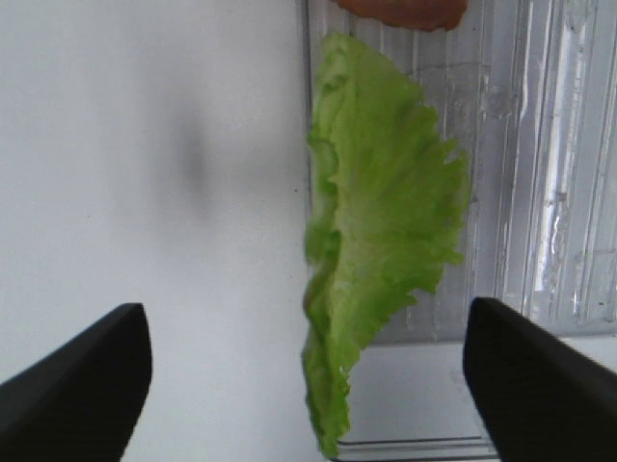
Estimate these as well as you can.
<question>fingertips to the lettuce leaf seen at (381, 251) under 10cm?
(A) Yes
(B) No</question>
<answer>(A)</answer>
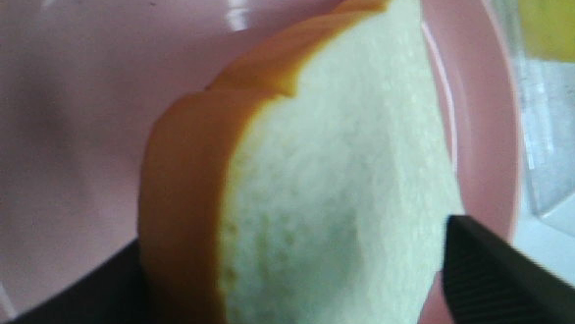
<question>fingertips to the pink plate seen at (89, 58) under 3.3cm?
(A) No
(B) Yes</question>
<answer>(A)</answer>
